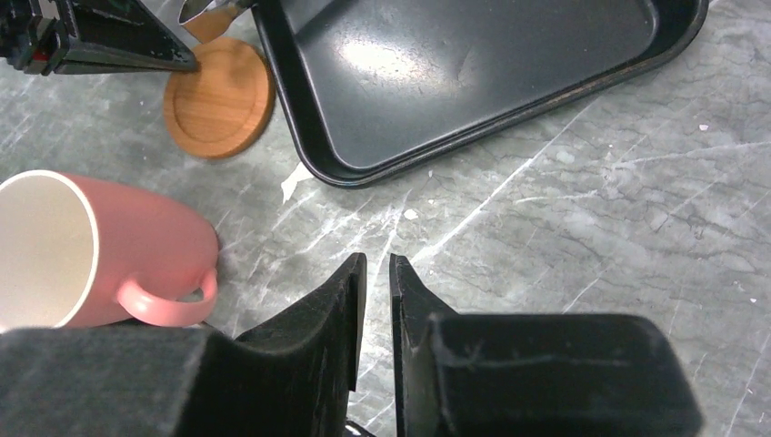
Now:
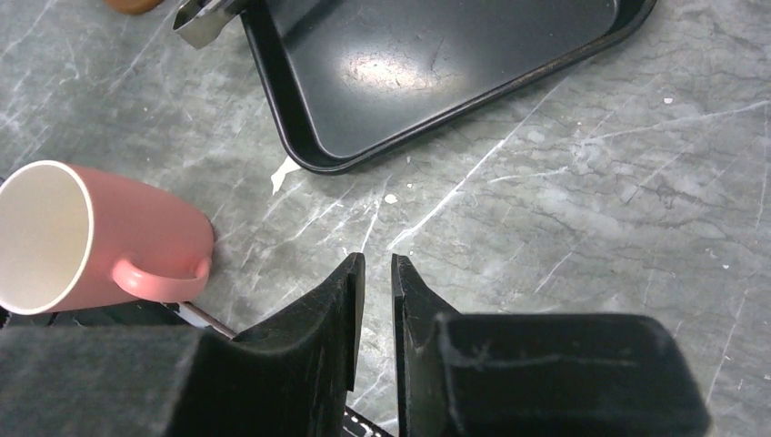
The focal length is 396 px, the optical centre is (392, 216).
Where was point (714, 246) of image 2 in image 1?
[742, 279]
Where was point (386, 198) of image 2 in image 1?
[406, 213]
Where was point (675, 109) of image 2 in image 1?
[710, 137]
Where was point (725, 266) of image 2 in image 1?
[753, 300]
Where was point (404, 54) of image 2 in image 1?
[428, 60]
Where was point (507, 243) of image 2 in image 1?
[532, 266]
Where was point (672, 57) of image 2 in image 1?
[710, 82]
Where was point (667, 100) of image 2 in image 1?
[703, 127]
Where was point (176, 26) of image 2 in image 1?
[183, 19]
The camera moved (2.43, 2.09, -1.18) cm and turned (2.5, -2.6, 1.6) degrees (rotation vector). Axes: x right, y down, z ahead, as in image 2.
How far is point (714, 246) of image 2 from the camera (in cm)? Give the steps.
Same point in image 1: (742, 279)
Lens distortion: small
Without the rotation = (742, 279) rotated by (-2.5, 2.6, -1.6) degrees = (780, 289)
Parallax in x = 780 - 714 = 66 px
Pixels from centre = 780 - 392 = 388 px
Depth = (focal length · move right - pixels from centre · move ahead) / parallax = (396 · 2.43 - 388 · (-1.18)) / 66 = (962.28 - (-457.84)) / 66 = 1420.12 / 66 = 21.5 cm
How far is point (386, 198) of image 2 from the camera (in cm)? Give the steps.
Same point in image 1: (406, 213)
Lens distortion: small
Without the rotation = (406, 213) rotated by (-2.5, 2.6, -1.6) degrees = (424, 230)
Parallax in x = 424 - 386 = 38 px
Pixels from centre = 424 - 392 = 32 px
Depth = (focal length · move right - pixels from centre · move ahead) / parallax = (396 · 2.43 - 32 · (-1.18)) / 38 = (962.28 - (-37.76)) / 38 = 1000.04 / 38 = 26.3 cm
